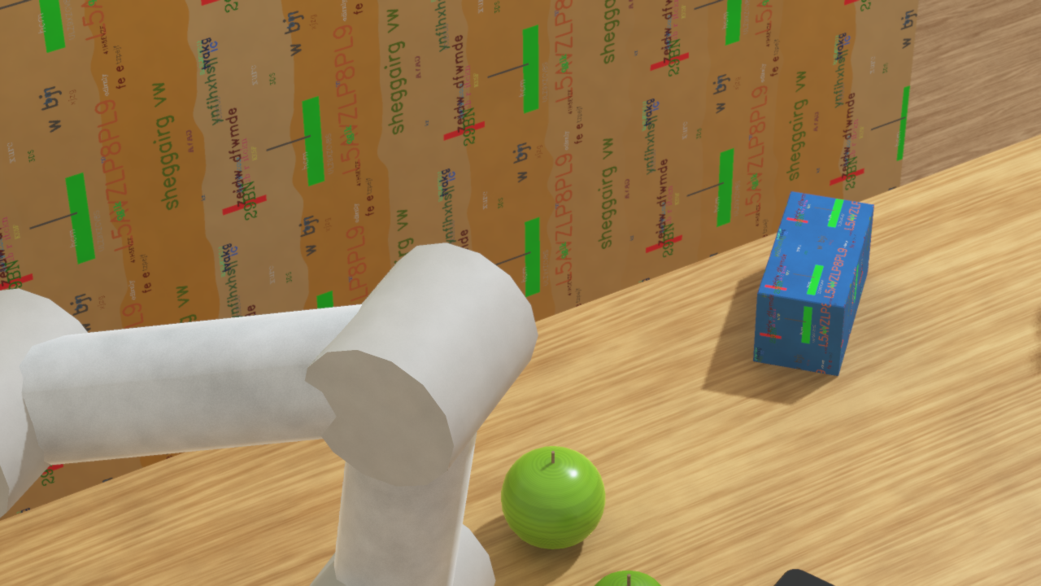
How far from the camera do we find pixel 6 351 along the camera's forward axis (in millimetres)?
1624

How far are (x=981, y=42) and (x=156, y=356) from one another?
271.7 cm

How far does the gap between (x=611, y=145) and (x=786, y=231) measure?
0.433 meters

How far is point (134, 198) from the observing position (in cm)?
229.4

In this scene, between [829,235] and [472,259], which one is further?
[829,235]

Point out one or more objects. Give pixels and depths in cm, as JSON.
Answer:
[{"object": "box", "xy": [813, 283], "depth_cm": 209.2}]

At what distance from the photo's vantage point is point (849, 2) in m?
2.599

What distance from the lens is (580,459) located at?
1951mm

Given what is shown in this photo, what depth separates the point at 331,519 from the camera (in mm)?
1998

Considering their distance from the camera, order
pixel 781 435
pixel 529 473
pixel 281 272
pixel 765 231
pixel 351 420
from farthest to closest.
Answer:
1. pixel 765 231
2. pixel 281 272
3. pixel 781 435
4. pixel 529 473
5. pixel 351 420

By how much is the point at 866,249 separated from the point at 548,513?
0.402 meters

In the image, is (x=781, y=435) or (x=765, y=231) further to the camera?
(x=765, y=231)

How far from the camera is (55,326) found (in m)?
1.648

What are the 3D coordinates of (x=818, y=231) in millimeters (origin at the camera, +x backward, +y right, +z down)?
(-2142, 237, -49)

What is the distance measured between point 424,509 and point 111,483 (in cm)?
45.5

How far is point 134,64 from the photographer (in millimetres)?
2215

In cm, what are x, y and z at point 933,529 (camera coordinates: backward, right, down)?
(-198.4, 30.4, 17.4)

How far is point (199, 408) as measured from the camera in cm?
159.9
